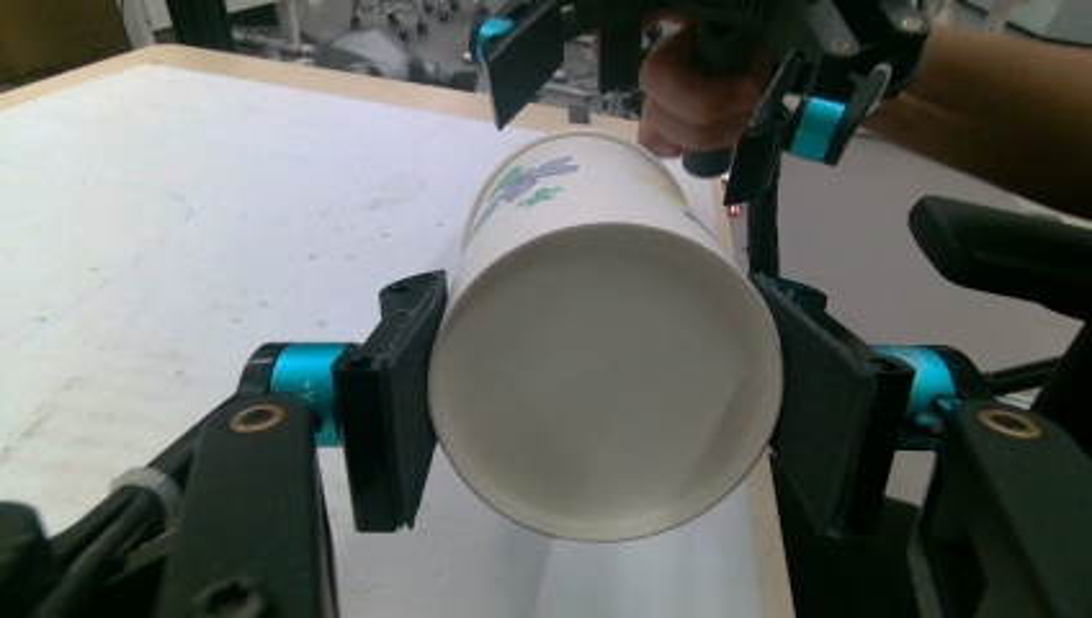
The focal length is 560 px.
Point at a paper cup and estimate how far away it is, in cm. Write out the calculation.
Position in the image: (603, 379)
Endpoints: (446, 451), (723, 250)
Apparent span = sqrt((723 - 446)**2 + (451 - 250)**2) = 342 px
Real span ~ 5.1 cm
Distance from the camera = focal length * real span / apparent span = 560 * 5.1 / 342 = 8.4 cm
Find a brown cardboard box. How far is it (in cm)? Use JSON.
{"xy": [57, 32], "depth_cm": 196.0}
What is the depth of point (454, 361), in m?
0.083
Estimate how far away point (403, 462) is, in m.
0.079
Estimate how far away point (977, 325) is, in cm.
123.2
